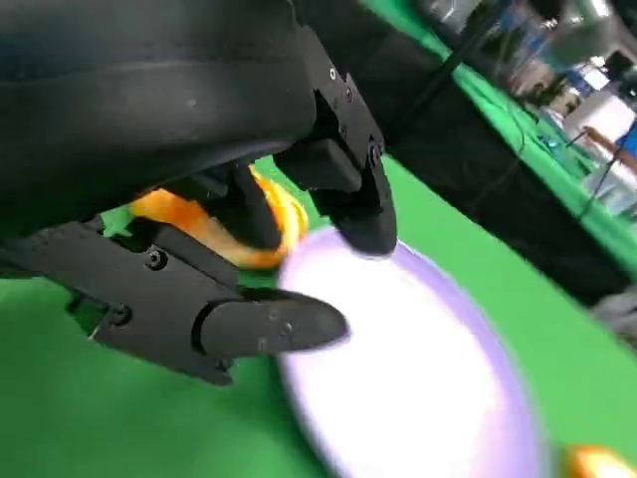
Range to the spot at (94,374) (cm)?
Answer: About 14.7 centimeters.
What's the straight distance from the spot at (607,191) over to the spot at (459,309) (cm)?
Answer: About 68.2 centimeters.
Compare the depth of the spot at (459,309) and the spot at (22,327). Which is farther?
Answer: The spot at (459,309).
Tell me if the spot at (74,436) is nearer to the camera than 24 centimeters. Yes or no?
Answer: Yes.
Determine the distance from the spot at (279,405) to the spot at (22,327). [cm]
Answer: About 10.9 centimeters.
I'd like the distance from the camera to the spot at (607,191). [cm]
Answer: About 77.9 centimeters.
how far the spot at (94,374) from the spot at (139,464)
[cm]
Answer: About 3.7 centimeters.
